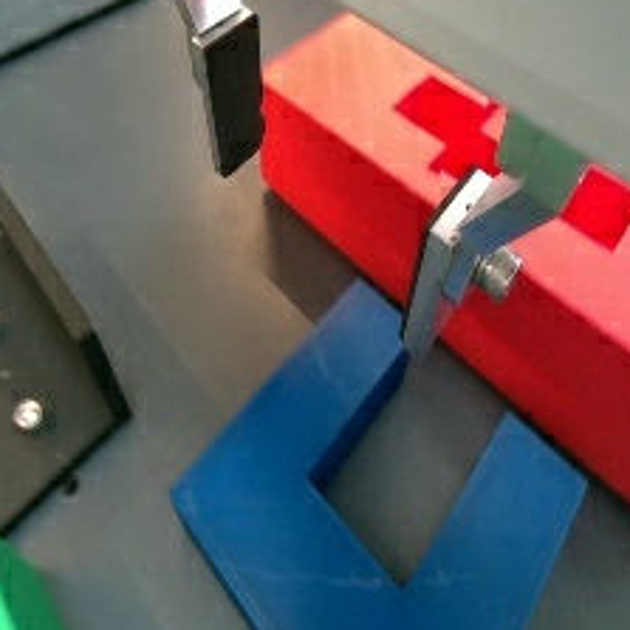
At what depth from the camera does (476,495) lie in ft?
0.479

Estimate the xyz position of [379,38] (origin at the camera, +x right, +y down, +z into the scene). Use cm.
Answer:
(3.5, -11.4, 24.3)

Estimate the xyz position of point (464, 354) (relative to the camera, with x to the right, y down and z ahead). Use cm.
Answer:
(6.7, 1.3, 20.1)

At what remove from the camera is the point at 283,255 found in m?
0.237

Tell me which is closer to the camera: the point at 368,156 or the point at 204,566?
the point at 204,566

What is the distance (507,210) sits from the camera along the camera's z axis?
0.335 ft

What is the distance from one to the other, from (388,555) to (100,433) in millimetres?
121

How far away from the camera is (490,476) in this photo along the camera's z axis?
0.491ft

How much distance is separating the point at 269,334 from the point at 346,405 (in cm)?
6.3

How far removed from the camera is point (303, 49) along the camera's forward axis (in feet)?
0.771

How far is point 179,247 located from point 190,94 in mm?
115

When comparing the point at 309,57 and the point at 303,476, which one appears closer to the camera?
the point at 303,476

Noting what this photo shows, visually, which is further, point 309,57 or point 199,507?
point 309,57

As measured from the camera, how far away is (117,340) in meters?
0.207

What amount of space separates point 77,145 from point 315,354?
210 millimetres

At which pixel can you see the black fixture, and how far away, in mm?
[18, 385], 186 mm

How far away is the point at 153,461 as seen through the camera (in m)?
0.179

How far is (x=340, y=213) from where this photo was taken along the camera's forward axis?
22.1cm
